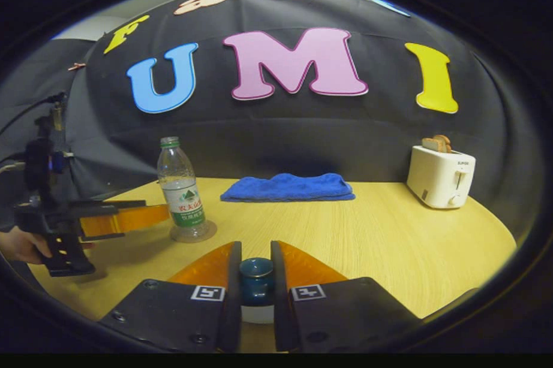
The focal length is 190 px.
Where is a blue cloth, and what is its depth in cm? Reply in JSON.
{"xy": [284, 189], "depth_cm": 53.8}
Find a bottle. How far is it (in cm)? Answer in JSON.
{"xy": [194, 229], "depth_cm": 35.6}
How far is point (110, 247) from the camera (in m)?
0.299
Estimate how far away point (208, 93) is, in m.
0.560
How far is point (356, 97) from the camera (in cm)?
44.5
